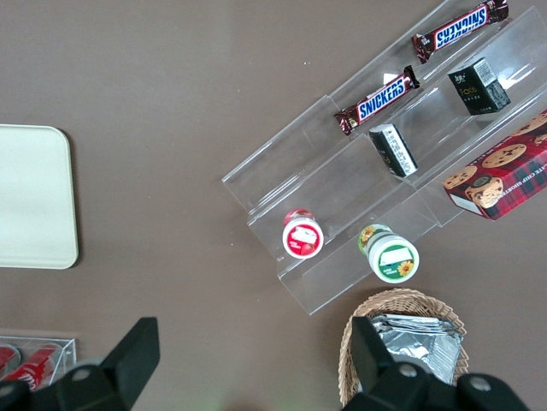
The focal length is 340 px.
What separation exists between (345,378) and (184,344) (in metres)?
0.31

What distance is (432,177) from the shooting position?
1.598ft

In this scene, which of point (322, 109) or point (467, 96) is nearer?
point (467, 96)

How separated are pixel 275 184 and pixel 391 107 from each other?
22.8 centimetres

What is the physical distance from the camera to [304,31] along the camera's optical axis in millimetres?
549

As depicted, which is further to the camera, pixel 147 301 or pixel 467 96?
pixel 147 301

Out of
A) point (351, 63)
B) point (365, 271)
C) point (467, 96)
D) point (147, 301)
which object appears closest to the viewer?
point (467, 96)

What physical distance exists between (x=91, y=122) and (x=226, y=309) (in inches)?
16.14

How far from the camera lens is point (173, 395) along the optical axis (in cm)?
67.9

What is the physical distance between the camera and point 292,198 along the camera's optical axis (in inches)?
23.11

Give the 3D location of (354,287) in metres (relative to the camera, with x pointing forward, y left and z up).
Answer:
(0.640, -0.143, -0.159)

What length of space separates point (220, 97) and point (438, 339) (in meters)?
0.55

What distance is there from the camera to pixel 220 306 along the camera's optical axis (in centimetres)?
64.6

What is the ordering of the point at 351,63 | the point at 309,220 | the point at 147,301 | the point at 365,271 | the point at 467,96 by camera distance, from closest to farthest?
the point at 309,220, the point at 467,96, the point at 365,271, the point at 351,63, the point at 147,301

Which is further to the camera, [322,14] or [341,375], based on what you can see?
[341,375]

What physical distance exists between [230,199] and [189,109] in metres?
0.17

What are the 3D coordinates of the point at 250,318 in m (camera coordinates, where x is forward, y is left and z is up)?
(0.650, 0.053, -0.222)

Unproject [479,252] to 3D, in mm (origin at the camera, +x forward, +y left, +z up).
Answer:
(630, -370, -91)

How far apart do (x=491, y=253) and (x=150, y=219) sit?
2.059 feet

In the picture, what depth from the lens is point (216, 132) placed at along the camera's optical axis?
580 millimetres

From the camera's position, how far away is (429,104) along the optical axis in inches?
22.49

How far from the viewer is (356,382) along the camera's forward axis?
0.64 meters

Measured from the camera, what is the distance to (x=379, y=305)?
0.61 m
